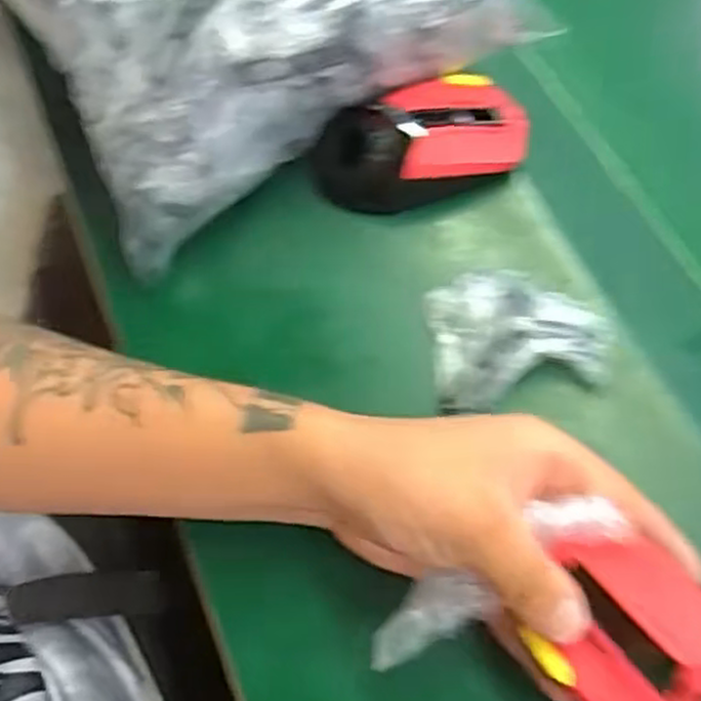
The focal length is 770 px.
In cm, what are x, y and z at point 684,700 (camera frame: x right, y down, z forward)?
(12.0, 12.5, 28.5)

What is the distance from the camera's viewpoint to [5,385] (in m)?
0.34

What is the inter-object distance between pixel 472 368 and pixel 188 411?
0.472ft

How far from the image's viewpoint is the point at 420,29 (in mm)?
399

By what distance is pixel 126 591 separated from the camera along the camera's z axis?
0.44 meters

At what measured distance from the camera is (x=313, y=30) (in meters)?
0.38

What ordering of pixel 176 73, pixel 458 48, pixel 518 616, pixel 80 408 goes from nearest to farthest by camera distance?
pixel 518 616, pixel 80 408, pixel 176 73, pixel 458 48

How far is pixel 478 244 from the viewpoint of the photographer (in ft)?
1.42

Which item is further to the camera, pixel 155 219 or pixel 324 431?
pixel 155 219

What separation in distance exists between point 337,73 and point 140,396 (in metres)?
0.20

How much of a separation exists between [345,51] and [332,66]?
0.01 m

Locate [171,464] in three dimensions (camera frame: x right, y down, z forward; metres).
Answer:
(-0.077, 0.049, 0.337)

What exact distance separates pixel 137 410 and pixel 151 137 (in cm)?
14.6

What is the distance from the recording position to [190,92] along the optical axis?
1.261 feet

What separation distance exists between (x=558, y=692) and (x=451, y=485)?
0.09 metres

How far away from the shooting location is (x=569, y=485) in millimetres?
322

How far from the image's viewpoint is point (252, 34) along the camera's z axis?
1.226ft

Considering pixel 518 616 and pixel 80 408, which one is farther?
pixel 80 408

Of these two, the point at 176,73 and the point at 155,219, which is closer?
the point at 176,73

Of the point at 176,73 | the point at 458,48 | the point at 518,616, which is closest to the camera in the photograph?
the point at 518,616

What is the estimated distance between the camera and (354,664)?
35.8 centimetres

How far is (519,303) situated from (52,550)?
30.8 cm

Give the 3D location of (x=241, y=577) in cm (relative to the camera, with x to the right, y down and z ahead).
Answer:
(-5.1, 10.5, 36.7)
